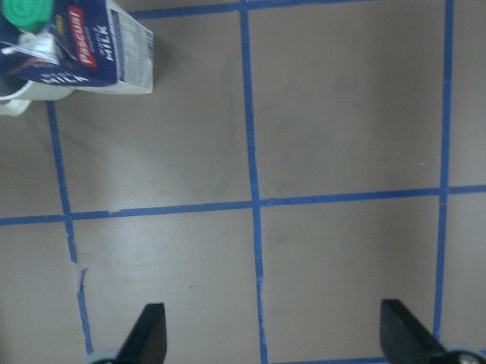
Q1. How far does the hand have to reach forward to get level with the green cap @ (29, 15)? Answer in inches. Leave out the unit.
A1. 3.3

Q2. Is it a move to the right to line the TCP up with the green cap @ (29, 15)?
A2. No.

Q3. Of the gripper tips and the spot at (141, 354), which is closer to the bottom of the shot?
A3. The spot at (141, 354).

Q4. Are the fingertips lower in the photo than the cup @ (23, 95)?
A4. Yes.

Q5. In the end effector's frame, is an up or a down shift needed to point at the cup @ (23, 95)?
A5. up

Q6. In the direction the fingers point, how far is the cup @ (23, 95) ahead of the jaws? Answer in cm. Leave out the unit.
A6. 19.6

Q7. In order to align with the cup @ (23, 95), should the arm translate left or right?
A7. left

